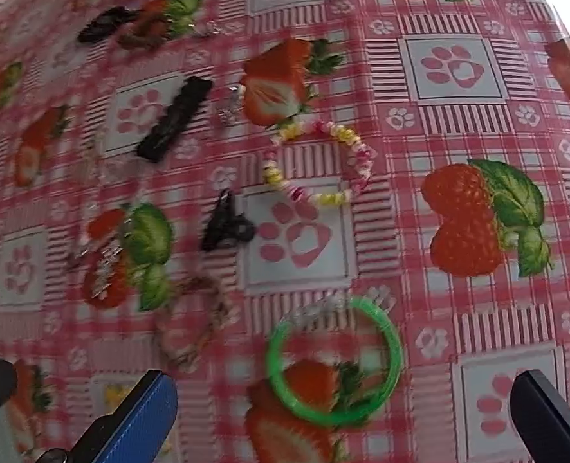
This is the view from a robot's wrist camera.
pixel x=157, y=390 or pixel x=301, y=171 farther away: pixel x=301, y=171
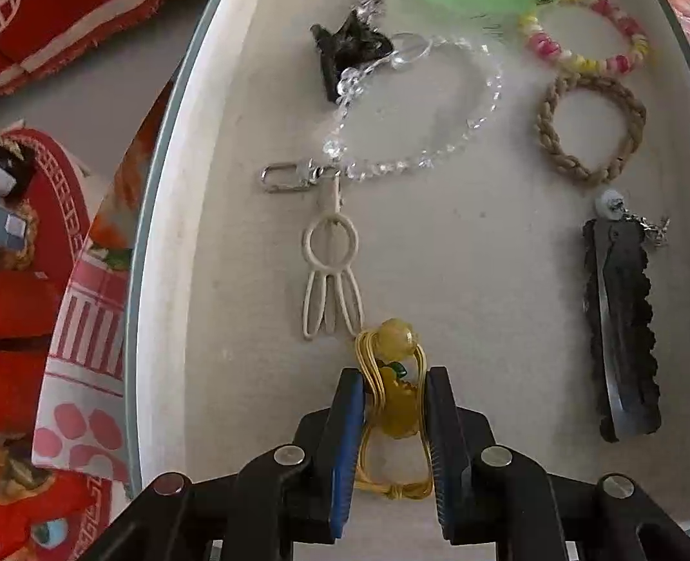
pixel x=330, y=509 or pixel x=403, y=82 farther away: pixel x=403, y=82
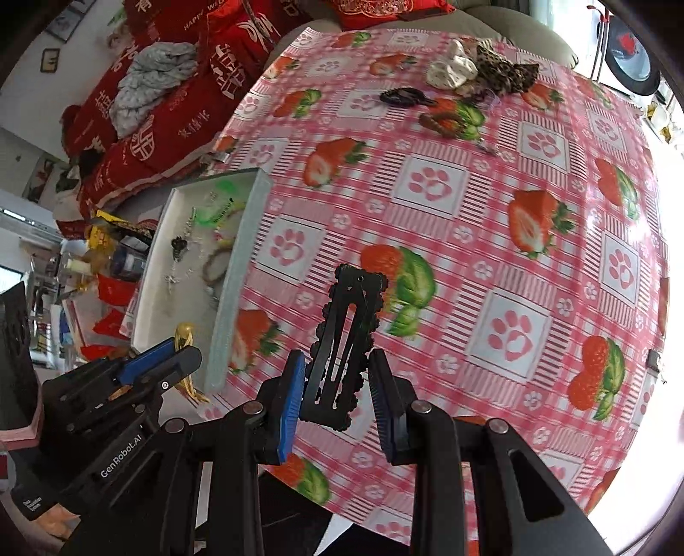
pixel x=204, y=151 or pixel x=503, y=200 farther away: pixel x=204, y=151
